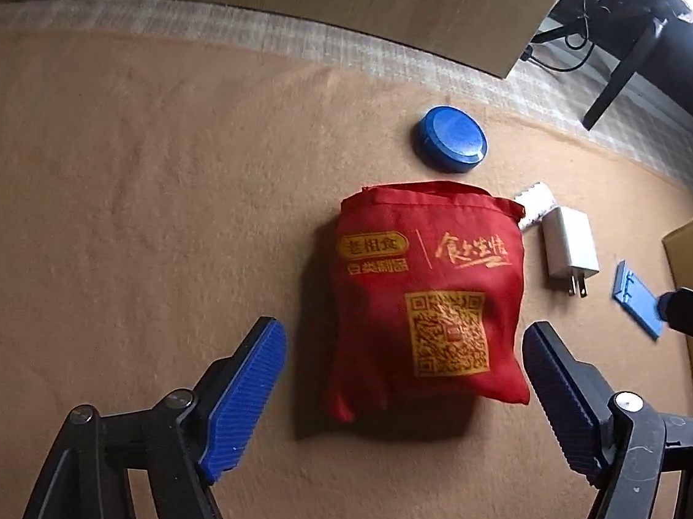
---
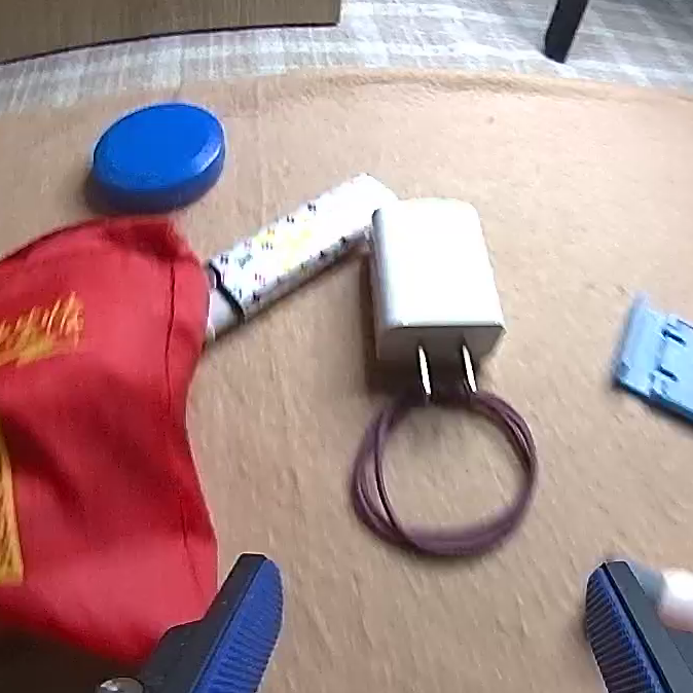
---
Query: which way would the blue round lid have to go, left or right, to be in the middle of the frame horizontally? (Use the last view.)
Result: Right
